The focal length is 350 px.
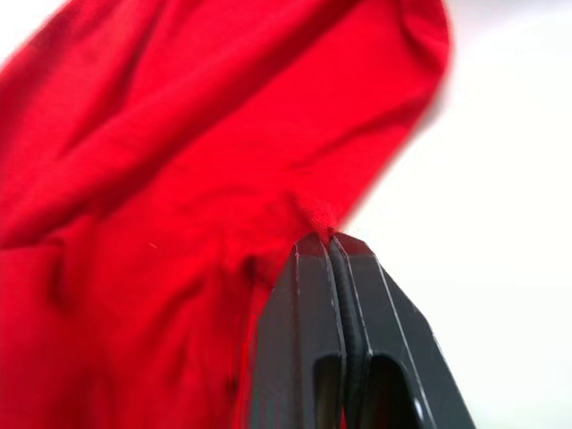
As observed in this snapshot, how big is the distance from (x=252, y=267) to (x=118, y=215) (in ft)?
0.174

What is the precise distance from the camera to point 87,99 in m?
0.134

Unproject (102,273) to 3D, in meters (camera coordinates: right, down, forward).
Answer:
(-0.059, 0.019, 0.112)

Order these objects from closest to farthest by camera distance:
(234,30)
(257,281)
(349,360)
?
(349,360) → (257,281) → (234,30)

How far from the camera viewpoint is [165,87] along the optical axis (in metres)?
0.131

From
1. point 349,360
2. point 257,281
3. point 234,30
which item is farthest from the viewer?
point 234,30

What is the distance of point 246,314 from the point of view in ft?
0.330

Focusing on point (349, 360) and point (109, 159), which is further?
point (109, 159)

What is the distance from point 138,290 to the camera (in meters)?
0.109

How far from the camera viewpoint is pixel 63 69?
0.141m

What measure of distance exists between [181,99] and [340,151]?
0.059 metres

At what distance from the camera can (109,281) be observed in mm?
111

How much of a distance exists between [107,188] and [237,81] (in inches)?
2.33

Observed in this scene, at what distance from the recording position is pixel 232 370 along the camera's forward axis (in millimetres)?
98

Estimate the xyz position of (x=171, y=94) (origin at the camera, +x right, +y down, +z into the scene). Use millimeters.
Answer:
(-41, -43, 127)

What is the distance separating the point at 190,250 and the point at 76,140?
0.062 m

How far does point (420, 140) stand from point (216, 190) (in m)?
0.075

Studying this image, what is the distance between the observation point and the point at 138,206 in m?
0.121

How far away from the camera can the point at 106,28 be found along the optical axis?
5.73 inches

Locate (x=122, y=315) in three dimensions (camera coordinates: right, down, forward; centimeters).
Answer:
(-4.9, 3.1, 10.5)

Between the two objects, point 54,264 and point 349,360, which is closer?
point 349,360
